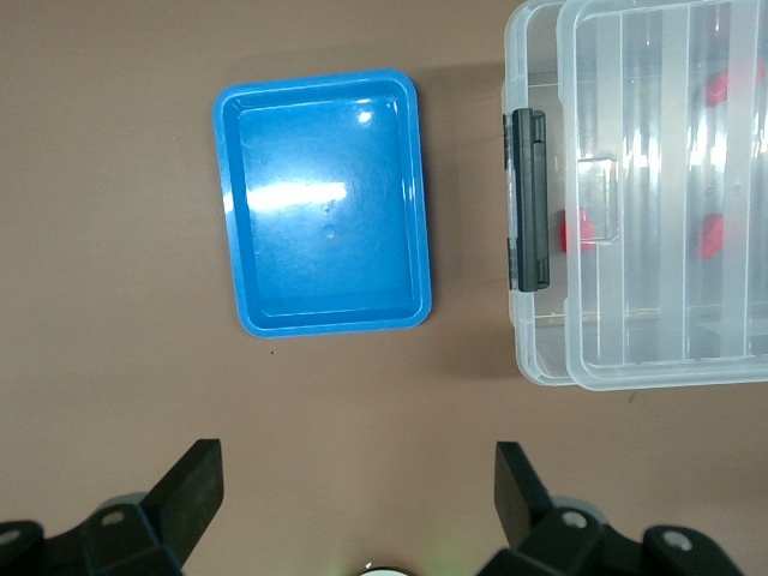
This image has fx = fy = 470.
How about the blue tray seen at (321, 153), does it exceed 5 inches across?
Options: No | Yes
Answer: Yes
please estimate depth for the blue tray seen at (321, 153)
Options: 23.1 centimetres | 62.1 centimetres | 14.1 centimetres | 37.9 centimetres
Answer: 62.1 centimetres
